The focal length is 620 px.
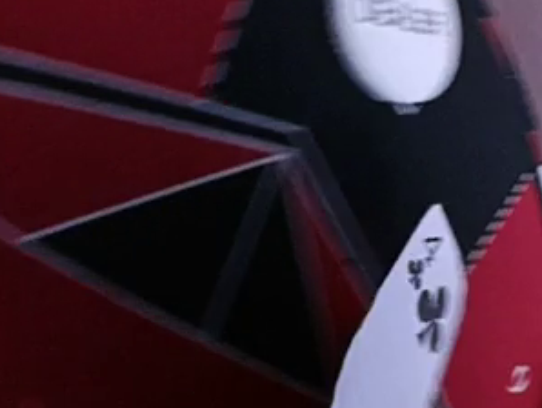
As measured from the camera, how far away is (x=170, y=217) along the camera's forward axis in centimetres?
11.3

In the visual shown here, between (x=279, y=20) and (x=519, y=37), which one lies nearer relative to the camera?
(x=279, y=20)

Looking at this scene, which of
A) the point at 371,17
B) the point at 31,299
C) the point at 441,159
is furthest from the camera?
the point at 441,159

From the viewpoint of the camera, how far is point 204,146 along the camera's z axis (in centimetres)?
11.7

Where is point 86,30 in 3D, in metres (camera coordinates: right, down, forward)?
(-0.032, -0.030, 0.101)

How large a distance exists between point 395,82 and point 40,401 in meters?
0.112

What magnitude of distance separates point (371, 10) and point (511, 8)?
0.091 meters

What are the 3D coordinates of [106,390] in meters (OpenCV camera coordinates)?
(-0.029, 0.032, 0.103)

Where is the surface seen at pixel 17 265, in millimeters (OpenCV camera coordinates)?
(-41, 10, 93)

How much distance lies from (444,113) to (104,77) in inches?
4.10

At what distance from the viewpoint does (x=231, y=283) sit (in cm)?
12.2

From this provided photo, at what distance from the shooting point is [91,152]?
102 mm

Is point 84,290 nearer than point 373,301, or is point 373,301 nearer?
point 84,290

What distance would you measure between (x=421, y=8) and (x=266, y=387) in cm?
10.7

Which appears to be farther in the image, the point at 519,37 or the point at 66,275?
the point at 519,37

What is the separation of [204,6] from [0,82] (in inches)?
1.74

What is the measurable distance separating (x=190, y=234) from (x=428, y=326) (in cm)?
7.9

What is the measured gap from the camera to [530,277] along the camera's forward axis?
8.24 inches

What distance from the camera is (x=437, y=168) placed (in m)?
0.169

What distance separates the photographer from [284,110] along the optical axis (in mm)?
131

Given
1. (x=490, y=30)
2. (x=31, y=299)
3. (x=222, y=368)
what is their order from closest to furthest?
1. (x=31, y=299)
2. (x=222, y=368)
3. (x=490, y=30)

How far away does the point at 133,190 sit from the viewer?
4.24 inches

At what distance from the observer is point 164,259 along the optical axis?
111 millimetres
